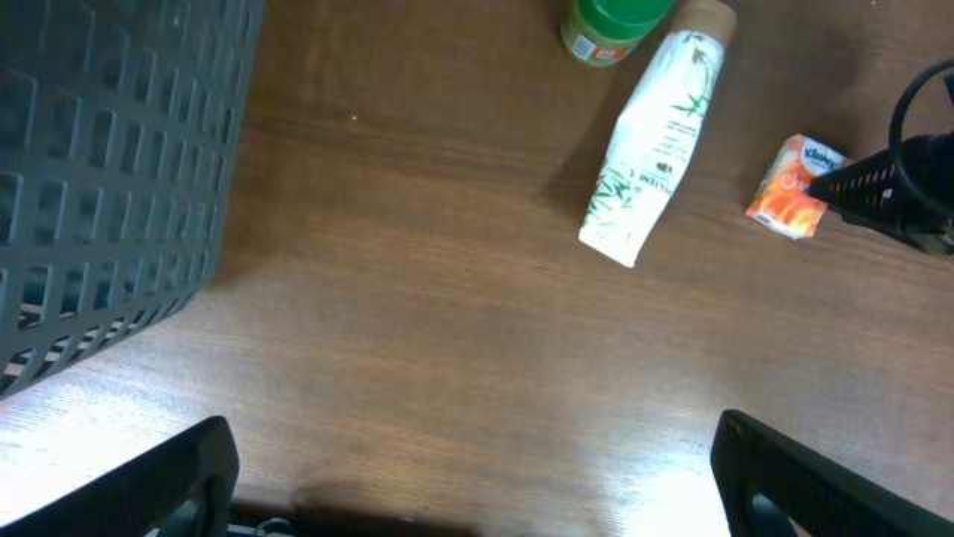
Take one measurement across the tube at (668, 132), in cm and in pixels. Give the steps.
Physical size ≈ 6.3 cm
Opposite edges: (621, 114), (695, 142)
Size in pixels = √((695 − 621)² + (142 − 114)²) = 79 px
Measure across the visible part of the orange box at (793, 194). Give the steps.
Physical size ≈ 7.9 cm
Opposite edges: (776, 230), (820, 143)
Size in pixels = √((820 − 776)² + (230 − 143)²) = 97 px
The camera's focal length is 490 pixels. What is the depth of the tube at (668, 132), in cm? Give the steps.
Depth = focal length × physical size / size in pixels = 490 × 6.3 / 79 = 39.1 cm
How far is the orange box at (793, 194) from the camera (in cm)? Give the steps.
Depth = focal length × physical size / size in pixels = 490 × 7.9 / 97 = 39.9 cm
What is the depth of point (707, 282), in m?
0.429
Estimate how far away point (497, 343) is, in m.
0.424
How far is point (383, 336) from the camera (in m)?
0.420
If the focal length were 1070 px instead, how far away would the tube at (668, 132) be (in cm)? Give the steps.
Depth = focal length × physical size / size in pixels = 1070 × 6.3 / 79 = 85.3 cm
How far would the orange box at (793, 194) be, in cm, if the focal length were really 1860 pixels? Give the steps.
Depth = focal length × physical size / size in pixels = 1860 × 7.9 / 97 = 151.5 cm
